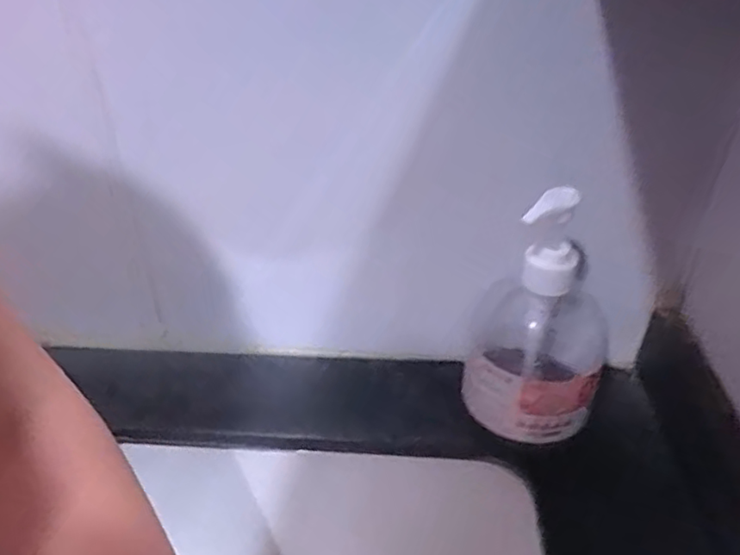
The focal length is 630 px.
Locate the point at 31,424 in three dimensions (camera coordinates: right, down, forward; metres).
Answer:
(-0.160, 0.070, 0.286)

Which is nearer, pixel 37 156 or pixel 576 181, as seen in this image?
pixel 576 181

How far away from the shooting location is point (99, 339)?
19.20 inches

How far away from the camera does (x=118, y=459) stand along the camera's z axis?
324mm

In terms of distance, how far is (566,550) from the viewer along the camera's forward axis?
0.43 meters

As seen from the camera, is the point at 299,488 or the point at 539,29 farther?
the point at 299,488

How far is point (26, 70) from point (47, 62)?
0.02 m

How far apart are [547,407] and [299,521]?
0.641 ft

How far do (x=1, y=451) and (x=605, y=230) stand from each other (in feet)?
1.11

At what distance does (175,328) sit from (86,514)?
20.3 cm

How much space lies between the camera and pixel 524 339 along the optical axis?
0.43 metres

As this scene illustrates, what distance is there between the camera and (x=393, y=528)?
0.44 metres

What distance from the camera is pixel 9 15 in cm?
37.9

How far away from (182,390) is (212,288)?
79 mm

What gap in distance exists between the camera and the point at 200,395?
45.1cm

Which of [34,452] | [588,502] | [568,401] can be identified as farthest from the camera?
[588,502]

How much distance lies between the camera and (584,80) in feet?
1.01

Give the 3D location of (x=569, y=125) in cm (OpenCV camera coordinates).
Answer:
(10.0, -7.7, 32.3)

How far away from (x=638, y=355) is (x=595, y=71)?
0.778 feet

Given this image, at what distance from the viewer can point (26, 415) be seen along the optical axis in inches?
11.23

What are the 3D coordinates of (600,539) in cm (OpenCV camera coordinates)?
(14.8, 16.9, 41.5)

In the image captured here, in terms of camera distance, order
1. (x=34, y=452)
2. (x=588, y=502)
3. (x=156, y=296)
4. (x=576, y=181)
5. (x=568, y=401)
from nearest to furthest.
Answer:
(x=34, y=452) → (x=576, y=181) → (x=568, y=401) → (x=588, y=502) → (x=156, y=296)

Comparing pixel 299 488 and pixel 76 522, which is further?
pixel 299 488
